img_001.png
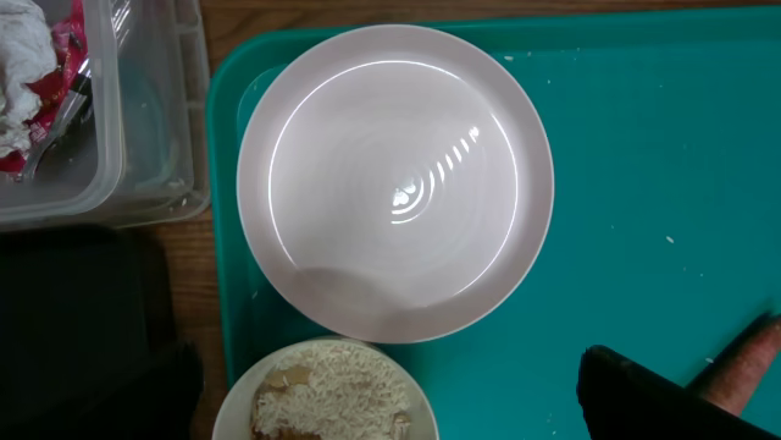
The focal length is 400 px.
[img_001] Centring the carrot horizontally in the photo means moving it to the left.
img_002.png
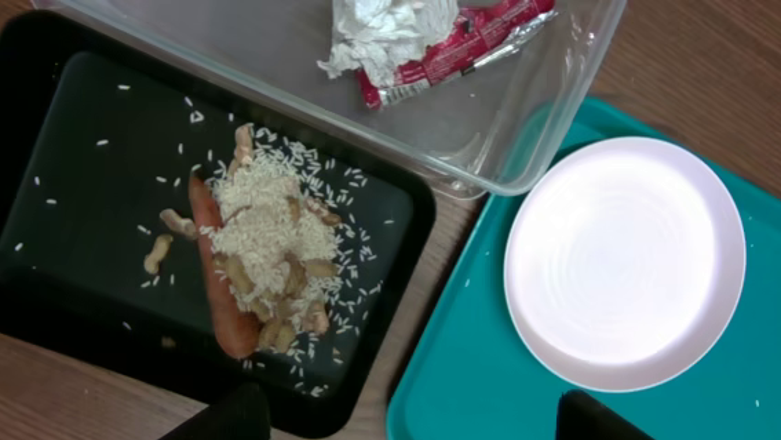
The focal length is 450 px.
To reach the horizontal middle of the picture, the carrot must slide right.
